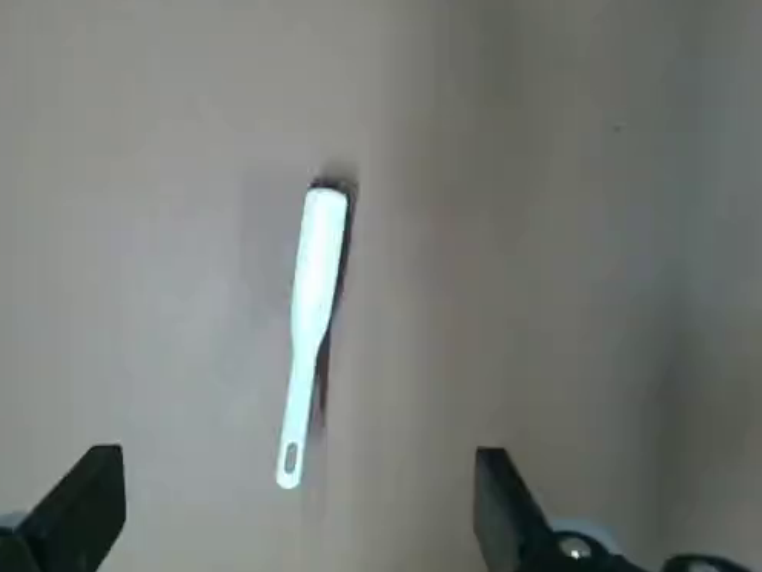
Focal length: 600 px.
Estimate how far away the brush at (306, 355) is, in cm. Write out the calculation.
True size ≈ 27.8 cm
Opposite edges: (289, 488), (329, 187)
Apparent size = sqrt((329 - 289)^2 + (488 - 187)^2) = 304 px
Distance from the camera = focal length * true size / apparent size = 600 * 27.8 / 304 = 54.9 cm
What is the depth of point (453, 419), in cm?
62.3
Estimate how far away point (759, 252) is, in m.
0.599
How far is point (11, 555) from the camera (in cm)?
9.6
